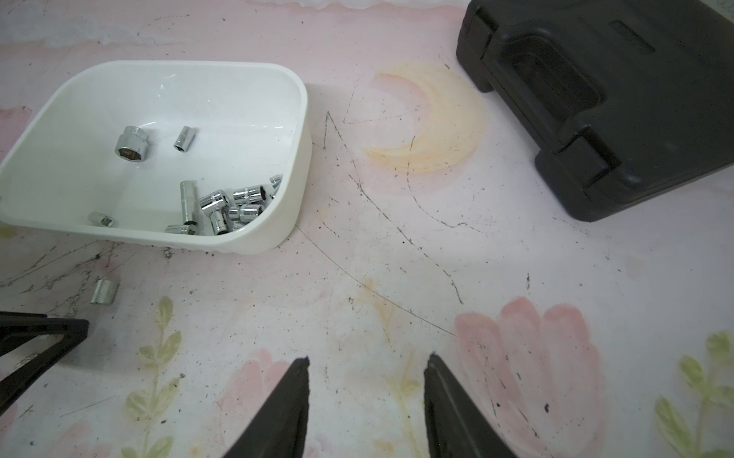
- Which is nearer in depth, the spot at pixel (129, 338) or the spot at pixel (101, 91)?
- the spot at pixel (129, 338)
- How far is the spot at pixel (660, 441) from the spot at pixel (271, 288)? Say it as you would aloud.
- twelve inches
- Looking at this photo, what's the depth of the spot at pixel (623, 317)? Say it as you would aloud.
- eight inches
